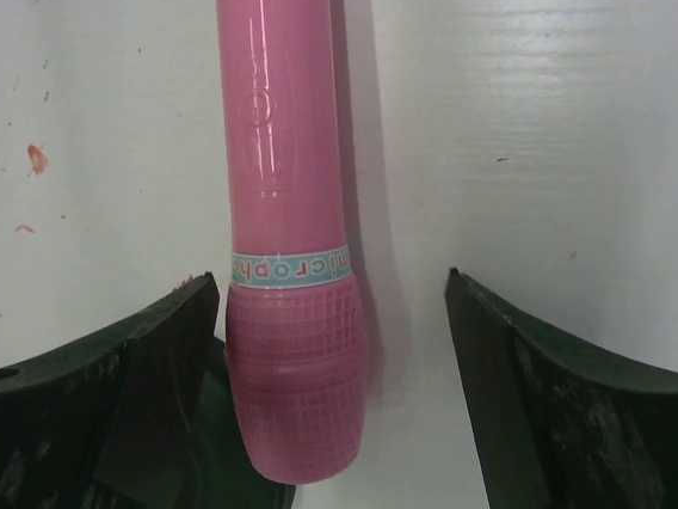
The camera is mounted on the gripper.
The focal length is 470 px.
Euclidean distance to the pink microphone at (297, 342) from fingertips (centimetres)	3
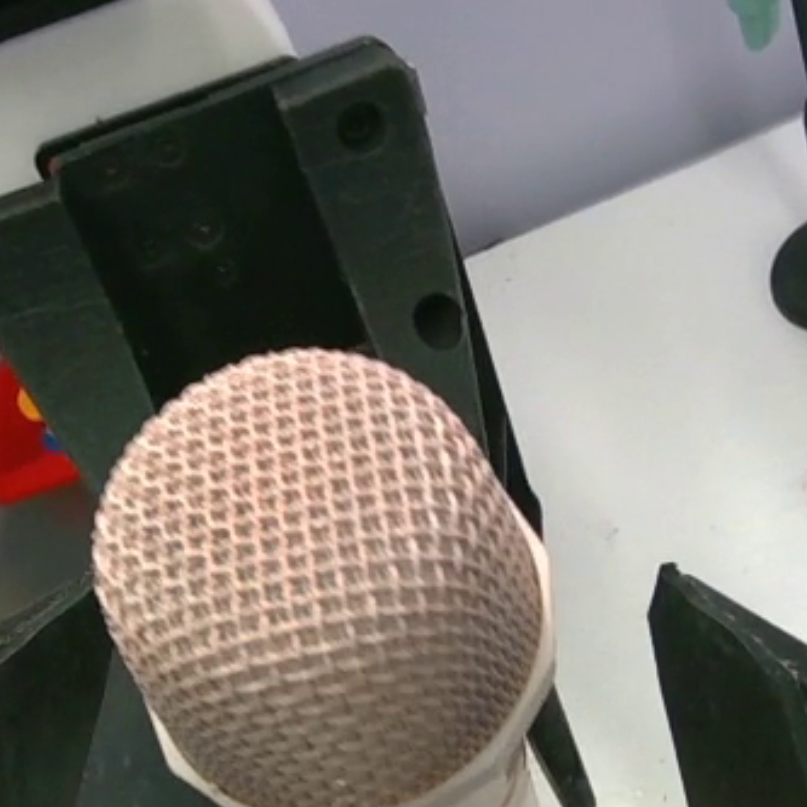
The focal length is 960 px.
Euclidean distance to the microphone at (321, 568) from fingertips (centimetres)	7
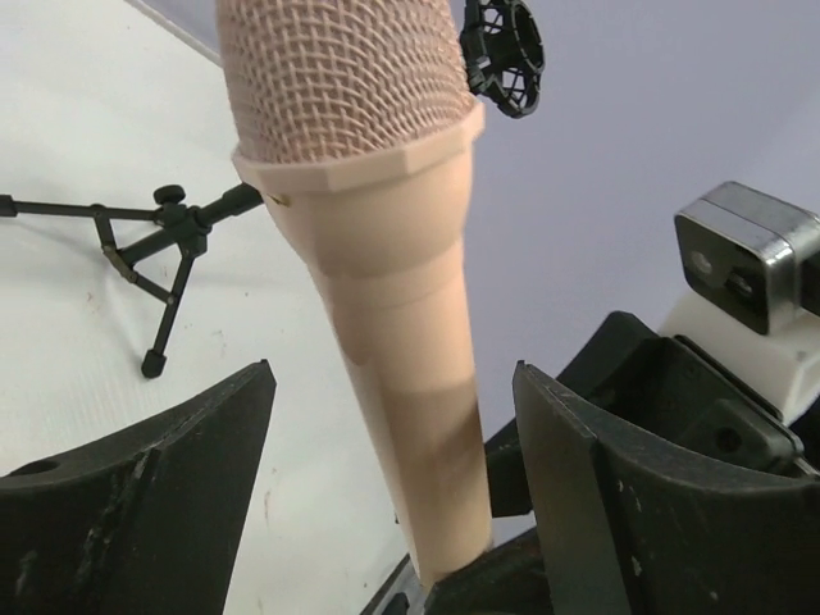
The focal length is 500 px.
Euclidean distance to the stand at (186, 224) from fingertips (centimetres)	28
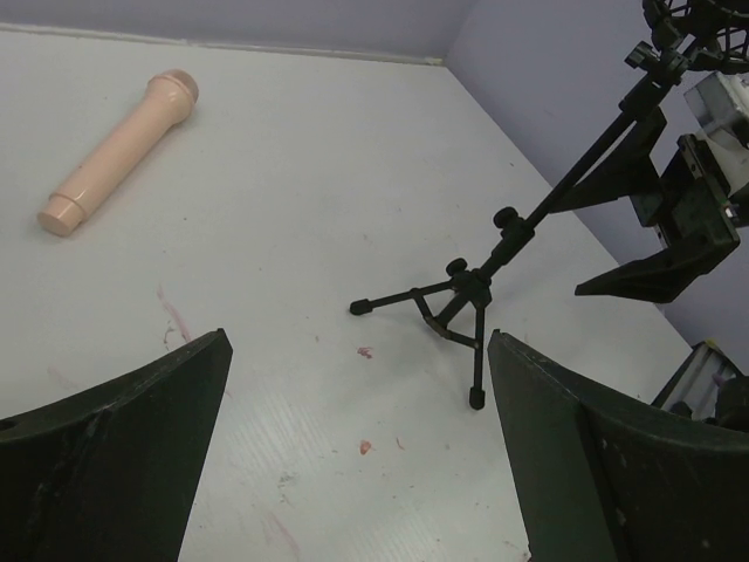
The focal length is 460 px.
Euclidean distance to the stand at (664, 67) from fingertips (centimetres)	30
